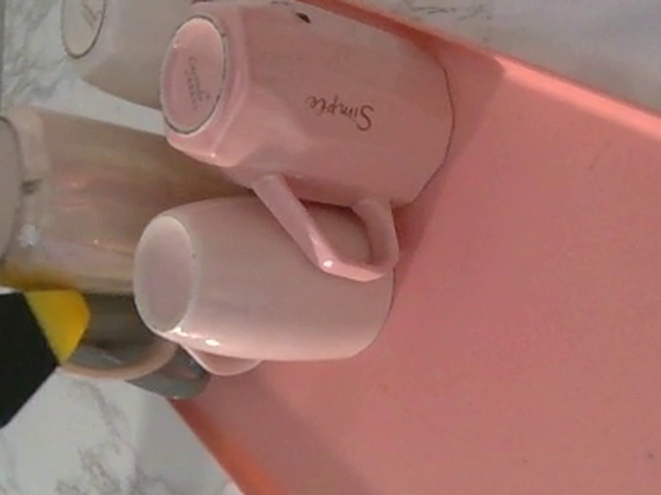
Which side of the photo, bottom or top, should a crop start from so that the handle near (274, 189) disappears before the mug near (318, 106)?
bottom
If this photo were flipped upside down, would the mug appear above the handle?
no
